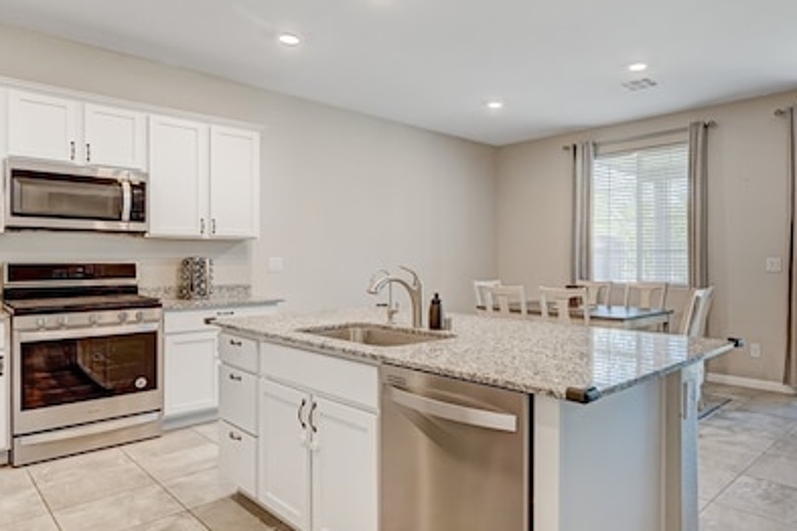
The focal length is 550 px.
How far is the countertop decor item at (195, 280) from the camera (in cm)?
437.9
